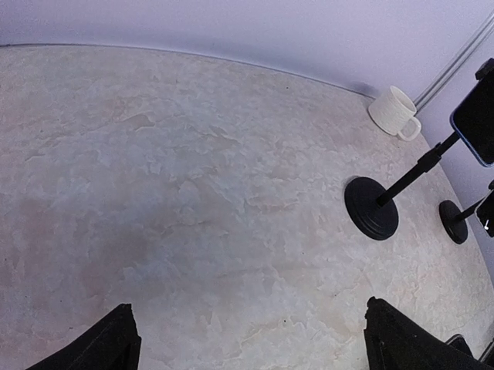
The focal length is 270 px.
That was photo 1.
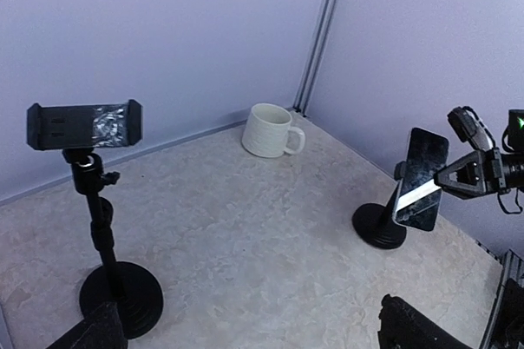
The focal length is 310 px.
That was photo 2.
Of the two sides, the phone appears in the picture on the right.
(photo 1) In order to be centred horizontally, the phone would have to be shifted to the left.
